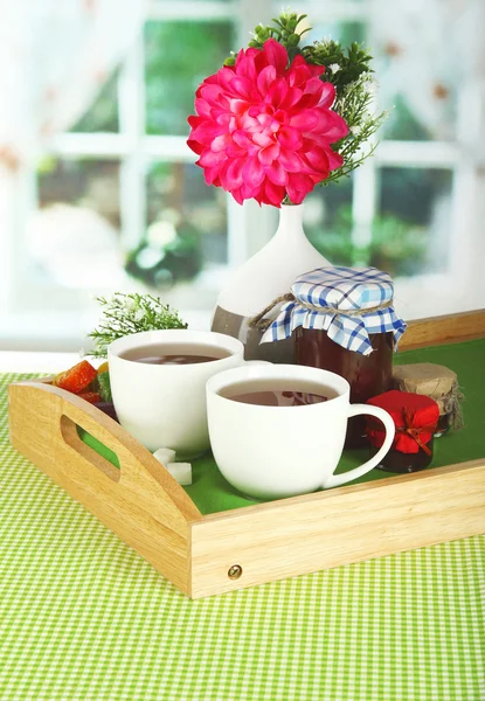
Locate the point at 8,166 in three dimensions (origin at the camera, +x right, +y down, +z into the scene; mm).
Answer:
(-805, -634, 3525)

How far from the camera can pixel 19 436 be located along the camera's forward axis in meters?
1.20

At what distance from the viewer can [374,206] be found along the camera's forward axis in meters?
3.57

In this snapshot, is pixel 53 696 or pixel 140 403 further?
pixel 140 403

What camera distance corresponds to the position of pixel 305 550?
898 mm

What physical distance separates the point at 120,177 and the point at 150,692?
9.62 feet

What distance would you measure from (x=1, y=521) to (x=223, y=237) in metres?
2.63

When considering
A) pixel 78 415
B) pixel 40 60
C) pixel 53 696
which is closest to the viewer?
pixel 53 696

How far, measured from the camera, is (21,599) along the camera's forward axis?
85cm

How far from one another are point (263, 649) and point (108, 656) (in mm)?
117

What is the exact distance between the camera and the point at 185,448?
102cm

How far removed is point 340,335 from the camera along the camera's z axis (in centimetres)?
101

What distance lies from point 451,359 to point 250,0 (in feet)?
7.24

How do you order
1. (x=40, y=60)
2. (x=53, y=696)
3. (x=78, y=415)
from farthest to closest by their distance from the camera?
1. (x=40, y=60)
2. (x=78, y=415)
3. (x=53, y=696)

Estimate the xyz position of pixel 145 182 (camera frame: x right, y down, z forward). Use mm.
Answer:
(-334, -578, 3527)

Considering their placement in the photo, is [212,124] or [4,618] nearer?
[4,618]

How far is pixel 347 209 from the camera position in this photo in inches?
140

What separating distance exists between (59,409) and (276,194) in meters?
0.33

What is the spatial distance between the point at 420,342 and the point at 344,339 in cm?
44

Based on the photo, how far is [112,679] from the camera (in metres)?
0.73

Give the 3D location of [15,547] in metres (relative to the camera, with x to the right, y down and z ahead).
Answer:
(-0.21, 0.18, 0.95)

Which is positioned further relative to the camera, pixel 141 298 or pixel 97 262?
pixel 97 262

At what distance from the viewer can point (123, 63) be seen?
340cm
